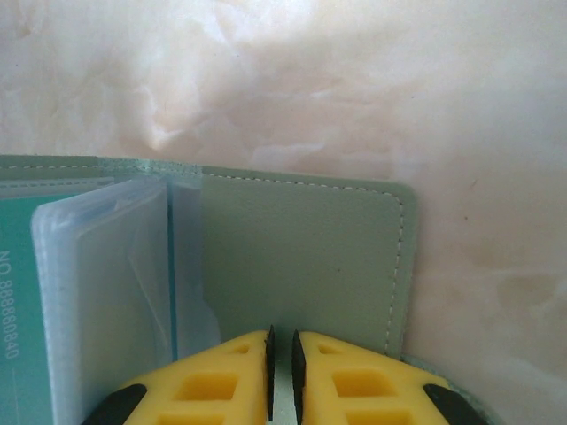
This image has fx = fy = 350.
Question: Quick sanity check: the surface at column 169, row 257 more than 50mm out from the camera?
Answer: Yes.

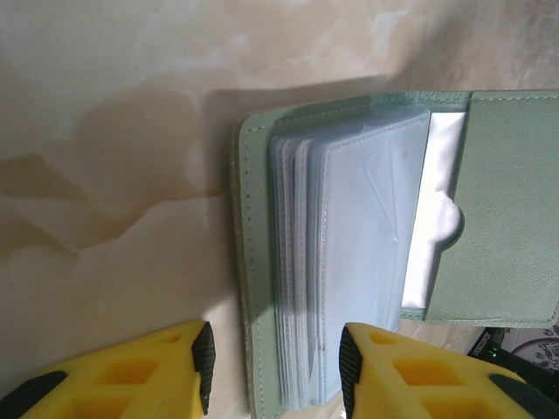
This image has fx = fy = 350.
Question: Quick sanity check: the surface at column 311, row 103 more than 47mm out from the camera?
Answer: Yes.

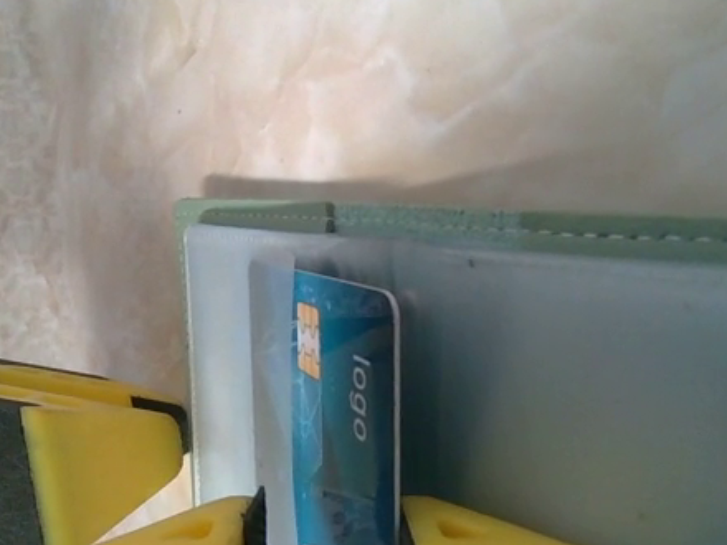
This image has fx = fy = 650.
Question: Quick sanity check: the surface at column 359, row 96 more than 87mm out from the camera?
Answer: Yes.

